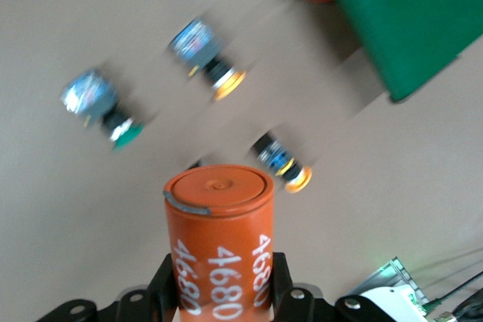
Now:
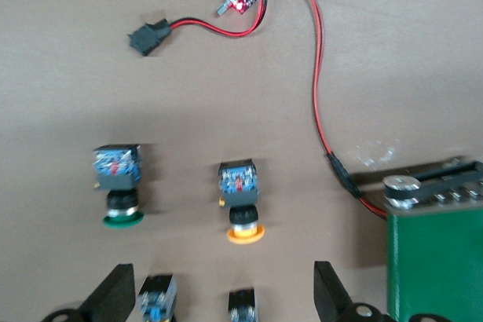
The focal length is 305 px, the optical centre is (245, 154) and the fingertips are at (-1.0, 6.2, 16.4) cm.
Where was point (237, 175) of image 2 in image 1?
[188, 35]
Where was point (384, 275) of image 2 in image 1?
[365, 54]
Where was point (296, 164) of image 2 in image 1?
out of view
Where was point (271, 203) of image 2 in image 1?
[236, 49]
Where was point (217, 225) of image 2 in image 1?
[205, 97]
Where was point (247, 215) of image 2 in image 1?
[221, 66]
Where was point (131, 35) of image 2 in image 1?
out of view
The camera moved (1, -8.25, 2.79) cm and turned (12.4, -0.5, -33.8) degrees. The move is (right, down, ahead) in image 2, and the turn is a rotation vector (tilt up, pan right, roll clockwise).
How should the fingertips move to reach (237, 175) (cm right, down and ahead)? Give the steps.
Same point in image 1: (188, 35)
Lens distortion: small
Corrected for the turn = (188, 35) rotated by (-12.4, 0.5, 33.8) degrees = (247, 93)
Disparity in y = 93 - 175 = -82 px
Pixels from centre = 93 - 154 = -61 px
Depth = (focal length · move down - pixels from centre · move ahead) / disparity = (305 · (-8.25) - (-61) · 2.79) / (-82) = (-2516.25 - (-170.19)) / (-82) = -2346.06 / (-82) = 28.6 cm
Right of the camera = (x - centre x) · depth / focal length = (237 - 245) · 28.6 / 305 = -0.8 cm
Down from the camera = (y - centre y) · depth / focal length = (175 - 154) · 28.6 / 305 = 2.0 cm
Offset = (right, down, depth) - fingertips = (-0.8, 2.0, 28.6) - (-1.0, 6.2, 16.4) = (0.2, -4.2, 12.2) cm
Would closing now pinch that exact spot? no
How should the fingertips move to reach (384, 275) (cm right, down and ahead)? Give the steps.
Same point in image 1: (365, 54)
Lens distortion: small
Corrected for the turn = (365, 54) rotated by (-12.4, 0.5, 33.8) degrees = (382, 201)
Disparity in y = 201 - 275 = -74 px
Pixels from centre = 201 - 154 = 47 px
Depth = (focal length · move down - pixels from centre · move ahead) / disparity = (305 · (-8.25) - 47 · 2.79) / (-74) = (-2516.25 - 131.13) / (-74) = -2647.38 / (-74) = 35.8 cm
Right of the camera ≈ 16.5 cm
Down from the camera ≈ 14.3 cm
Offset = (right, down, depth) - fingertips = (16.5, 14.3, 35.8) - (-1.0, 6.2, 16.4) = (17.5, 8.1, 19.4) cm
Would closing now pinch that exact spot? no
